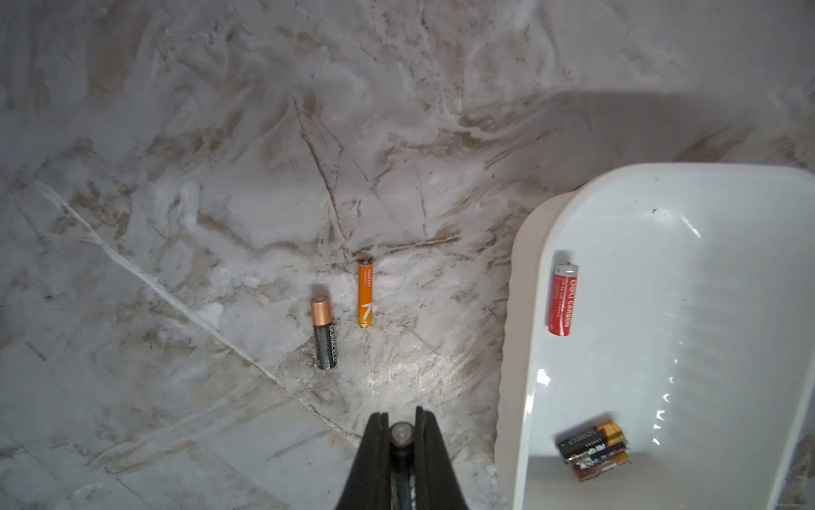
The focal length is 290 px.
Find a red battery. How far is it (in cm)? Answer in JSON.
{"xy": [564, 282], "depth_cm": 20.4}
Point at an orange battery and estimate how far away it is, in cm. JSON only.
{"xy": [366, 264], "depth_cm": 20.6}
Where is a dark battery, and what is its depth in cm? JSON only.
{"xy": [321, 303], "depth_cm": 20.3}
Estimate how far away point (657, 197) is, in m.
0.197
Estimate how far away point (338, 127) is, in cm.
19.6
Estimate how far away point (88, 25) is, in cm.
17.9
